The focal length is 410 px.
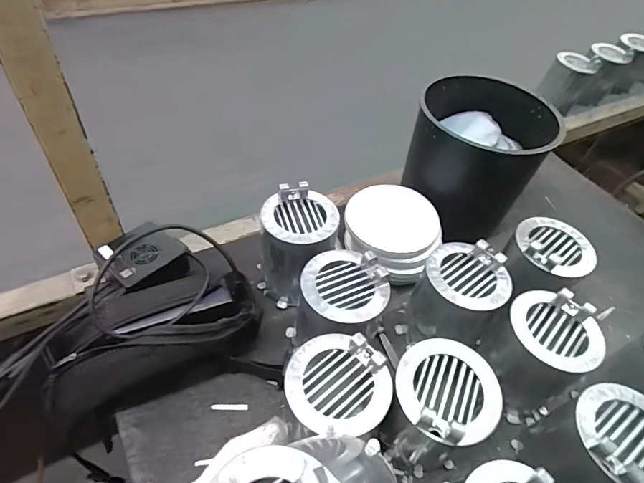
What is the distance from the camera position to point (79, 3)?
1.01 meters

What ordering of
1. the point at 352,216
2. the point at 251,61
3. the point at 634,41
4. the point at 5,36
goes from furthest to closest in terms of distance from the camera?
the point at 251,61 > the point at 634,41 > the point at 352,216 > the point at 5,36

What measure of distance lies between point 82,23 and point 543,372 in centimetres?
124.9

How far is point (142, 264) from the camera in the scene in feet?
1.52

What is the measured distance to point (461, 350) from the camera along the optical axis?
0.37m

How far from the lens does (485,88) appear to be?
0.59 meters

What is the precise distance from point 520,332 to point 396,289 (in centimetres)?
18.2

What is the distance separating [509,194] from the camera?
0.55 meters

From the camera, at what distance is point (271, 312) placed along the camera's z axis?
50.8 centimetres

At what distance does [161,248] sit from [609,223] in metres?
0.70

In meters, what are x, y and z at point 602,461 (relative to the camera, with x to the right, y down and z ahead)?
(0.219, 0.171, 0.322)

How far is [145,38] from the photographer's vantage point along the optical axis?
110.7cm

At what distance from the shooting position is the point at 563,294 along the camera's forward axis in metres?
0.42

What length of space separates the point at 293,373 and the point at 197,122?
1.19 metres

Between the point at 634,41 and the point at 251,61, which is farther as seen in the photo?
the point at 251,61

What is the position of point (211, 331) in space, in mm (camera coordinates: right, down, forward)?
(-101, 82, 376)

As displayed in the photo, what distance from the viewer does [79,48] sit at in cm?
109.8

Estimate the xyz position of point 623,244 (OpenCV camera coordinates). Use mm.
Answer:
(485, 5, 662)

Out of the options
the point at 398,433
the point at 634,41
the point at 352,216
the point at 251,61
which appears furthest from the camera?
the point at 251,61

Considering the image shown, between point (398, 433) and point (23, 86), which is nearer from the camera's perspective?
point (23, 86)

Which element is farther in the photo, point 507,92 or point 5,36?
point 507,92

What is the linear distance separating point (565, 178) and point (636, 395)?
48.4cm

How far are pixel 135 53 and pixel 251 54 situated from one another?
0.34m
